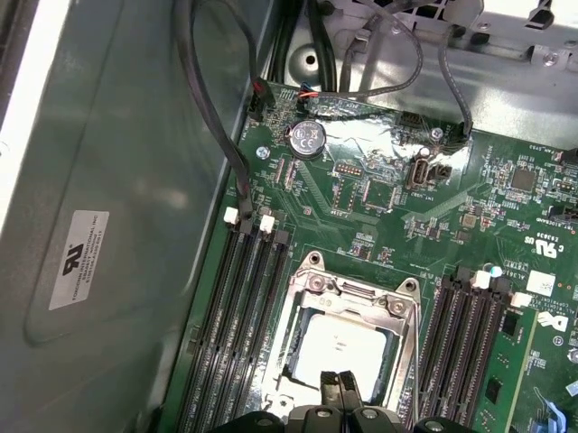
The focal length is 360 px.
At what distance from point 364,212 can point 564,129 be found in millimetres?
129

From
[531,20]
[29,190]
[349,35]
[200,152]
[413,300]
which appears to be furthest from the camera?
[349,35]

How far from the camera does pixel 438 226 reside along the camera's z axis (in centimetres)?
20.1

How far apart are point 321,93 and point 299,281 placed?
0.344ft

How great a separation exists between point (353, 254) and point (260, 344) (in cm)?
7.4

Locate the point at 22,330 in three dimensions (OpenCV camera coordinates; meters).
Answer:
(-0.070, 0.029, 0.093)

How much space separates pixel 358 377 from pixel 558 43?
173mm

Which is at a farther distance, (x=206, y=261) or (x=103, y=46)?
(x=206, y=261)

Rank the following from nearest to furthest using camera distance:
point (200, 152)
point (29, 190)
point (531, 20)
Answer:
point (29, 190) < point (531, 20) < point (200, 152)

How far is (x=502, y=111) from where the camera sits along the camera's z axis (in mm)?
214

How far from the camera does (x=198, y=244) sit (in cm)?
20.4

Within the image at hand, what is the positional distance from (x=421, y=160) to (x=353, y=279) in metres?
0.075

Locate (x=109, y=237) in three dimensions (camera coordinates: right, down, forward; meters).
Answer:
(-0.060, 0.006, 0.120)

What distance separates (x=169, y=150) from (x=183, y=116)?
0.016 m

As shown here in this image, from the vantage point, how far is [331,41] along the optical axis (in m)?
0.232

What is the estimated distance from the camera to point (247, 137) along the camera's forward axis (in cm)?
21.6

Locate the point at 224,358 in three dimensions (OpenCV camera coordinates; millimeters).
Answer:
(-37, 80, 207)

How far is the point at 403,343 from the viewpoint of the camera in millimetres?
194

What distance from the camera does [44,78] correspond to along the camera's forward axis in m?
0.068

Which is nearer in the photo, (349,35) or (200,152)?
(200,152)

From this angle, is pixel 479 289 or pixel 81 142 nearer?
pixel 81 142

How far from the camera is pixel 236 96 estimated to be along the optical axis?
200mm

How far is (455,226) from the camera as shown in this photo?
0.655ft
